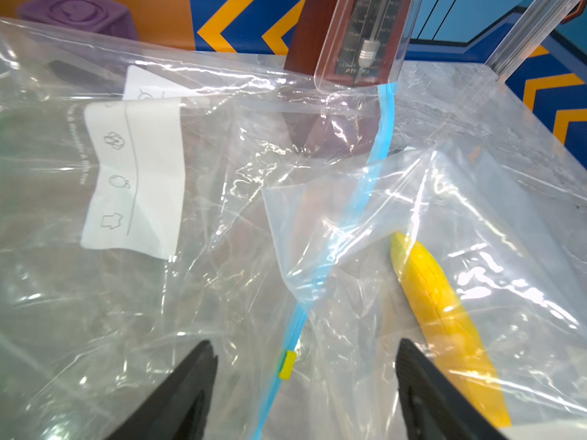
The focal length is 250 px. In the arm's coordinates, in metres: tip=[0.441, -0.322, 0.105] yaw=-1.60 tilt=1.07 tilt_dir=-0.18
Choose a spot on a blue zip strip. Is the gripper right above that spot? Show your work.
Blue zip strip: at (297, 324)
Going straight down, the gripper lands at: (271, 367)
Gap right in the image ≈ 0.016 m
Gap up in the image ≈ 0.024 m
Image right, in the arm's axes = (cos(yaw), sin(yaw)) = (cos(-1.60), sin(-1.60)) = (-0.029, -1.000)
Image up, in the arm's axes = (-sin(yaw), cos(yaw)) = (1.000, -0.029)
Move = gap right * image right + gap up * image up = 0.016 * (-0.029, -1.000) + 0.024 * (1.000, -0.029) = (0.024, -0.017) m
New position = tip + move = (0.441, -0.322) + (0.024, -0.017) = (0.465, -0.339) m
Length of the move = sqrt(0.024^2 + (-0.017)^2) = 0.029 m
Lined up (within 0.02 m)? 0.029 >= 0.02, so no
